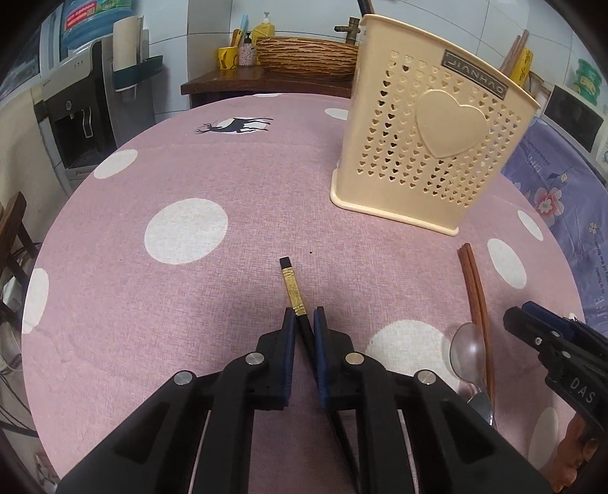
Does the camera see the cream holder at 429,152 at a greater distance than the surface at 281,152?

no

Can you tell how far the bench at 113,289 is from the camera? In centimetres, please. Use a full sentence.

The estimated depth of the bench at 113,289 from the camera is 12.3 cm.

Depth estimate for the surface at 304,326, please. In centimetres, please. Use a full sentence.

Measured from the camera, the surface at 304,326 is 12.7 cm away.

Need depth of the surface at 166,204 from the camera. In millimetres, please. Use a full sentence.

The z-distance from the camera to the surface at 166,204 is 177 mm.

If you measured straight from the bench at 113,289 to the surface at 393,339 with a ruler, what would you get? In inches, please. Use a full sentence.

The actual distance between the bench at 113,289 and the surface at 393,339 is close to 7.5 in.

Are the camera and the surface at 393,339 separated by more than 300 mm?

no

